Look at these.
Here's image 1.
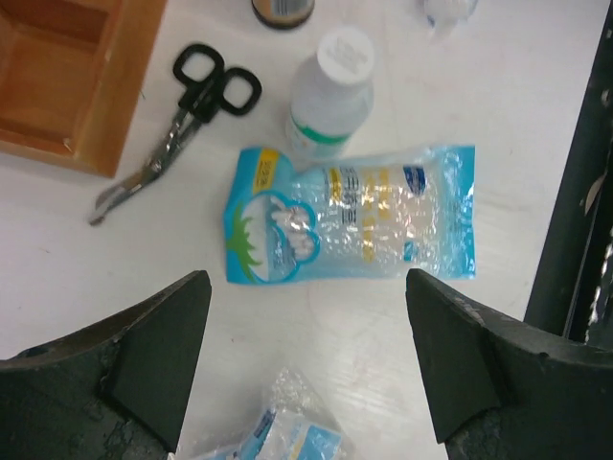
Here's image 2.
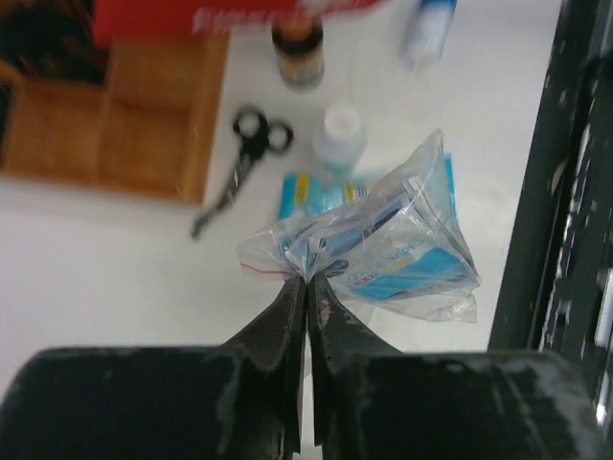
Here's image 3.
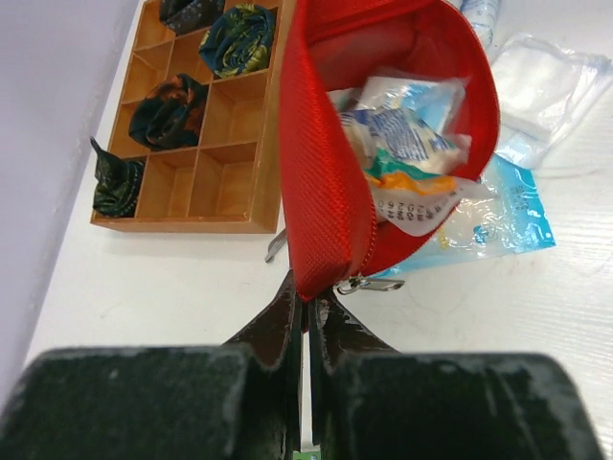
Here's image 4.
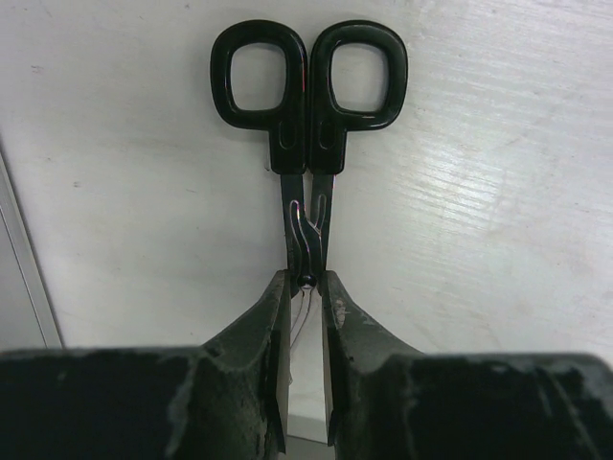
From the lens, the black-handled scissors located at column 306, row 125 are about 12.5 cm away.
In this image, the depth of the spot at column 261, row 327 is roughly 8.9 cm.
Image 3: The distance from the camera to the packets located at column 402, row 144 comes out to 14.6 cm.
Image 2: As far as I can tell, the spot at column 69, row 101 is 37.3 cm from the camera.
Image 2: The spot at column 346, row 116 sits 27.6 cm from the camera.
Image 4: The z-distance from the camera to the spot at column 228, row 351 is 7.3 cm.
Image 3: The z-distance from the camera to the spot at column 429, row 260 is 32.2 cm.
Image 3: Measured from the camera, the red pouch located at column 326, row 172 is 9.1 cm away.
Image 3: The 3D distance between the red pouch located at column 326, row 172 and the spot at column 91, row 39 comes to 69.8 cm.
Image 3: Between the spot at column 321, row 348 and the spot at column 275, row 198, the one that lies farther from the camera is the spot at column 275, row 198.
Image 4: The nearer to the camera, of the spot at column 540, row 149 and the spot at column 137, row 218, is the spot at column 540, row 149.
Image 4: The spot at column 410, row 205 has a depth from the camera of 13.8 cm.
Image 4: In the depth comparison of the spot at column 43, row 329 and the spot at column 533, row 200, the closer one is the spot at column 533, row 200.
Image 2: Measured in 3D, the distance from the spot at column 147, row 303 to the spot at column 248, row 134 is 19.6 cm.
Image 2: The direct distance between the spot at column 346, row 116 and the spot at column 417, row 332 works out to 21.4 cm.
